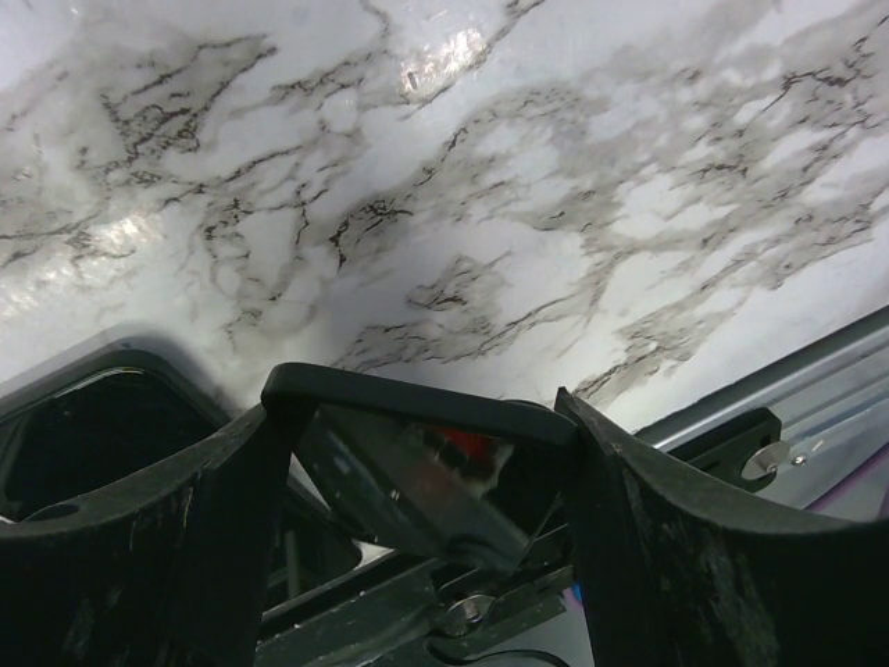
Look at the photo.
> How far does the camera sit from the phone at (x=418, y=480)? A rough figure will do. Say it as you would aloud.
five inches
